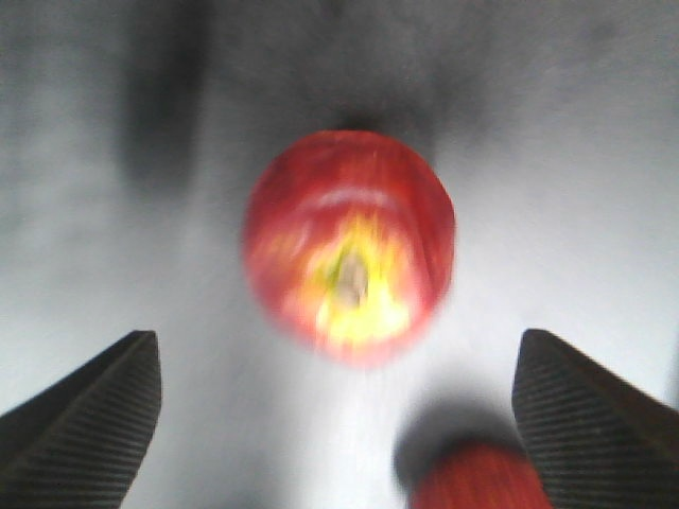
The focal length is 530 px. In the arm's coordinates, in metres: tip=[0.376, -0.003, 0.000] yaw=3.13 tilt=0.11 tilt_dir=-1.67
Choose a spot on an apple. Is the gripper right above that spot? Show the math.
Apple: pixel (350, 227)
Where the gripper would land: (335, 329)
Error right in the image: about 0.004 m
Error up in the image: about 0.027 m
Image right, in the arm's axes = (cos(yaw), sin(yaw)) = (cos(3.13), sin(3.13)) = (-1.000, 0.012)
Image up, in the arm's axes = (-sin(yaw), cos(yaw)) = (-0.012, -1.000)
Move = error right * image right + error up * image up = 0.004 * (-1.000, 0.012) + 0.027 * (-0.012, -1.000) = (-0.004, -0.027) m
Target = tip + move = (0.376, -0.003) + (-0.004, -0.027) = (0.372, -0.030) m
Distance to move = sqrt((-0.004)^2 + (-0.027)^2) = 0.027 m
Lined up (within 0.02 m)? 0.027 >= 0.02, so no
